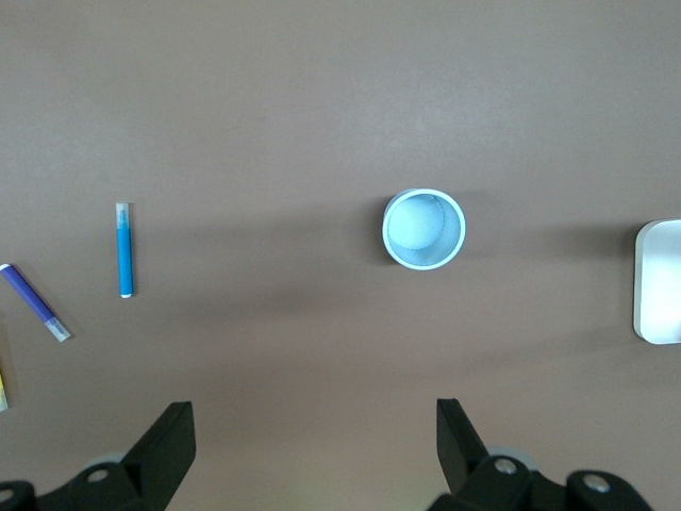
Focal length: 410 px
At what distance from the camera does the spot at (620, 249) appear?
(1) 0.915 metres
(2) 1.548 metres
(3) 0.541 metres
3
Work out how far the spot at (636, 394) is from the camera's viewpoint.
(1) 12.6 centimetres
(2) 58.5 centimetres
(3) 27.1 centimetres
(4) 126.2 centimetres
2
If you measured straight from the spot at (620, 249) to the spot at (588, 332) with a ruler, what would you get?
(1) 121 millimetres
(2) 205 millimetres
1
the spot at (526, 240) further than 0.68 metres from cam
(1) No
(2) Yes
1
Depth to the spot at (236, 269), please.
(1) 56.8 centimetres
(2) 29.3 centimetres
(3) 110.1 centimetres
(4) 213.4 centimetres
1
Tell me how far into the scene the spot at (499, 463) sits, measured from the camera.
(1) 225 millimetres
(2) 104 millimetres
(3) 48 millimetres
2
